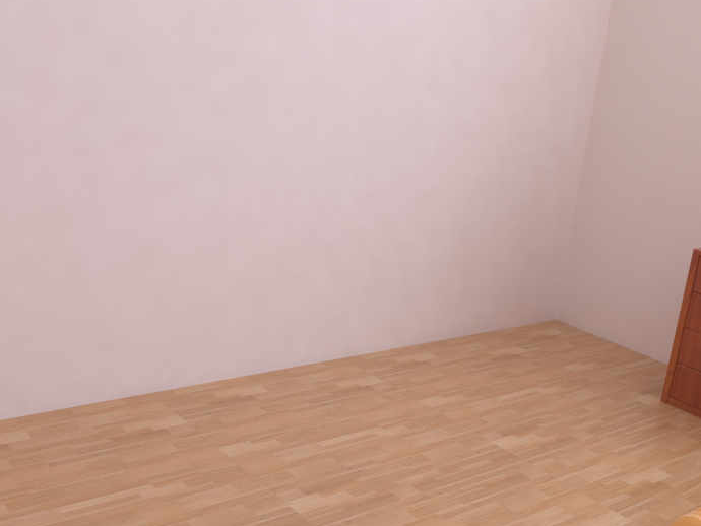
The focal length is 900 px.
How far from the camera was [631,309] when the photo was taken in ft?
13.1

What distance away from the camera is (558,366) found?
3721 millimetres

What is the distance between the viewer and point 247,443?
278 centimetres

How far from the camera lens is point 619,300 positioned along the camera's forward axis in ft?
13.3

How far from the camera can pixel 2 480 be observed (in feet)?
8.02

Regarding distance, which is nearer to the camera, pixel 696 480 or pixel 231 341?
pixel 696 480

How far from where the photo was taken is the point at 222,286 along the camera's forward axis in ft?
10.3

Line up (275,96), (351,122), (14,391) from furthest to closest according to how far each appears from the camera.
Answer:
(351,122) → (275,96) → (14,391)

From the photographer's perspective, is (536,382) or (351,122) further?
(536,382)

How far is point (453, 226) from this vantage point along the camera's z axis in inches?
148

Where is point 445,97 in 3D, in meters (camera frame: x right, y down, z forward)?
(0.37, -0.64, 3.53)

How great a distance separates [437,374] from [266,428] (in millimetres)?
860

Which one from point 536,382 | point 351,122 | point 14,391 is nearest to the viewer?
point 14,391

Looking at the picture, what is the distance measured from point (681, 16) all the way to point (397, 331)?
177 cm

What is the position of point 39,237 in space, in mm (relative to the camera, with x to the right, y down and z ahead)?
(-907, -74, 2712)

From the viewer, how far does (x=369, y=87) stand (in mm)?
3296

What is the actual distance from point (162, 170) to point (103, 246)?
299mm

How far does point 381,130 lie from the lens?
3.38 metres

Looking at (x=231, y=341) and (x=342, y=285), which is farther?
(x=342, y=285)

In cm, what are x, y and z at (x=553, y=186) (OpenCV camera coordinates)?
(92, -35, 408)

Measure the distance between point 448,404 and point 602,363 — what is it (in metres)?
0.95

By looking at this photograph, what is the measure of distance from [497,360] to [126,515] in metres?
1.83

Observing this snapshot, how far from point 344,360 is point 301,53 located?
1190 millimetres
